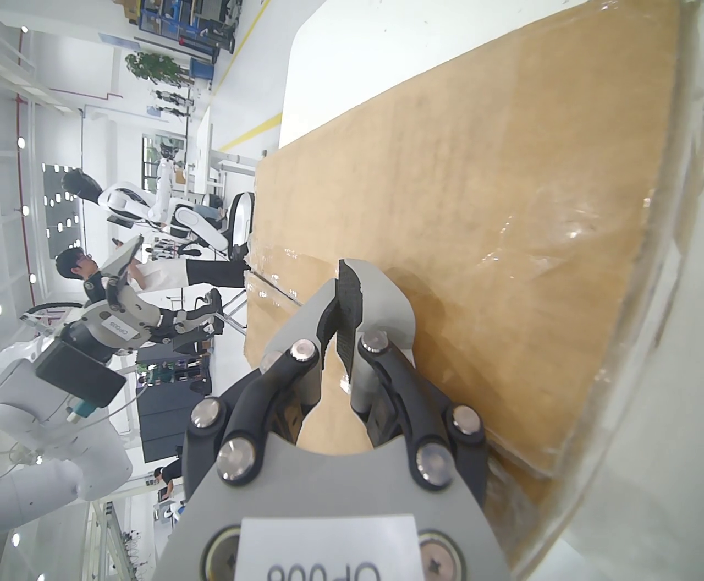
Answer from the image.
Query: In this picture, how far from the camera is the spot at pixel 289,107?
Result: 63.6 centimeters
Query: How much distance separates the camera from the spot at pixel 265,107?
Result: 261.0 centimeters
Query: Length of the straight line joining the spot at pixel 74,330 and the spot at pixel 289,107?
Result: 62.0 centimeters
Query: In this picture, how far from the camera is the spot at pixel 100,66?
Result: 534.4 centimeters
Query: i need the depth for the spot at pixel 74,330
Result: 27.8 centimeters
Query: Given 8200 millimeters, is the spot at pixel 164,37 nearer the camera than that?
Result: yep
